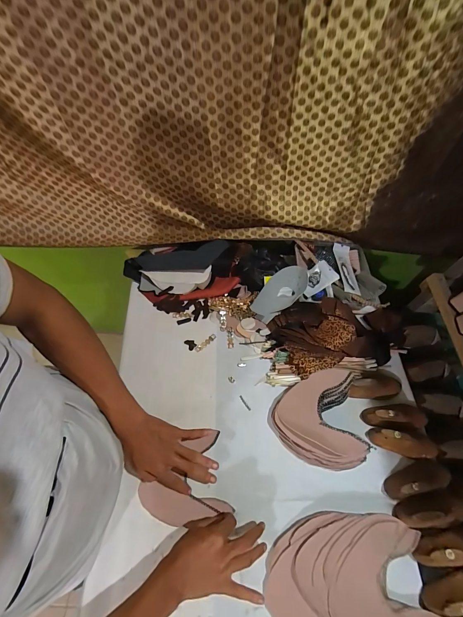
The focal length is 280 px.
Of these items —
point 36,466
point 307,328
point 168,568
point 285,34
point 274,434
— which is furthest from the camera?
point 307,328

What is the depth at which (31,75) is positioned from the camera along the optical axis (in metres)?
0.509

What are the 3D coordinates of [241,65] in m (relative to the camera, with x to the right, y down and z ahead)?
(0.018, -0.439, 0.502)

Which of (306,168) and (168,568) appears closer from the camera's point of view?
(168,568)

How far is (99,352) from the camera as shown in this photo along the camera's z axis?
0.445 metres

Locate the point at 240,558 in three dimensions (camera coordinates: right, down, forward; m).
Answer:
(0.014, 0.395, 0.438)

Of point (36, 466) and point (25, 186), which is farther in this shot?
point (25, 186)

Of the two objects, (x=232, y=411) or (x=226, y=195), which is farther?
(x=226, y=195)

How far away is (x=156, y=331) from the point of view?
70.6cm

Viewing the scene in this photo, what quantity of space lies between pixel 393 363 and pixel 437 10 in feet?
2.094

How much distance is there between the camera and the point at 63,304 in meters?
0.399

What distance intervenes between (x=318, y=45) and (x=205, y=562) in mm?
836

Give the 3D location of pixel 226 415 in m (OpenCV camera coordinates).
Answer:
(-0.010, 0.235, 0.609)

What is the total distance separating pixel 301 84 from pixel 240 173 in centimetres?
22.0

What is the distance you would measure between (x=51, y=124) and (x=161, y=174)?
0.773 feet

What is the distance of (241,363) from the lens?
0.675m

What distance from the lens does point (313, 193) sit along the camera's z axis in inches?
28.55

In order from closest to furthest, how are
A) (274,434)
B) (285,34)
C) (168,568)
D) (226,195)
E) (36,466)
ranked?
(36,466) < (168,568) < (285,34) < (274,434) < (226,195)

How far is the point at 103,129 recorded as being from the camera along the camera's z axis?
1.979 ft

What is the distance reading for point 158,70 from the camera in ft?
1.723

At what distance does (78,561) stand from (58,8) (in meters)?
0.838

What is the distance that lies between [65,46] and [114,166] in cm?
21.8

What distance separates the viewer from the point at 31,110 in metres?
0.556
